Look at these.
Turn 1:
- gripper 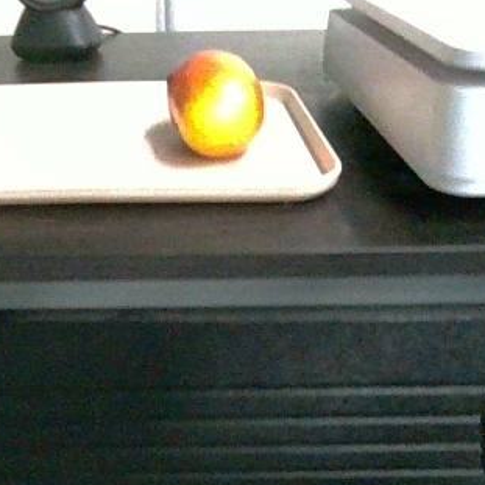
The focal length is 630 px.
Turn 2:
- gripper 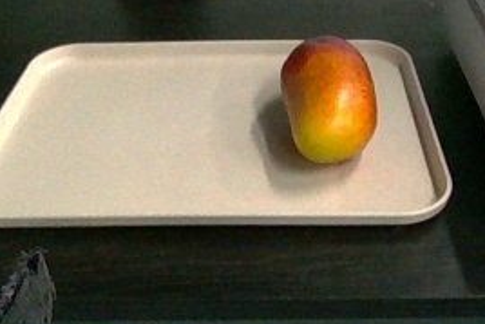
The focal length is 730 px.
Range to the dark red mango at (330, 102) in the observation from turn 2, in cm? Approx. 44.4 centimetres.
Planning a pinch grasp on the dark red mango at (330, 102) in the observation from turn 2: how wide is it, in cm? Approx. 5.8 centimetres.
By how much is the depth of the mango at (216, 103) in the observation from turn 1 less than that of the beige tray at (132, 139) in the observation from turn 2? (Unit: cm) 12.0 centimetres.
